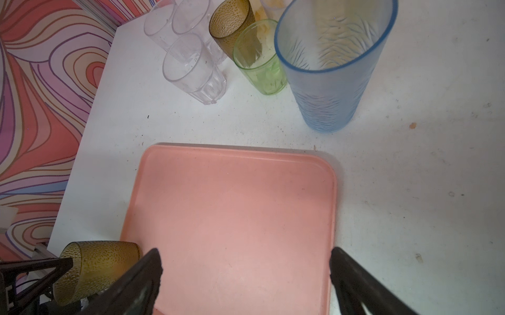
I need the offset from my fingertips to the amber tumbler at [104, 259] along my own left/right, up/down and forward/back axes. (in cm) Digits only. Count right and down and forward as positive. Answer: [-20.9, 16.7, 11.6]
Please give the three-axis offset from the jaws to the blue tumbler at [330, 34]. (in cm) Digits only. Count right and down and forward as positive. Answer: [9.2, -11.1, 14.9]
The salmon-pink tray at [234, 212], left or right of the fingertips, and how much? (in cm) Digits only. Use signs: + is right. Answer: -1.0
How far away along the pointing direction is the salmon-pink tray at [234, 212] from the gripper fingertips? (in cm) Digits only. Answer: 14.8
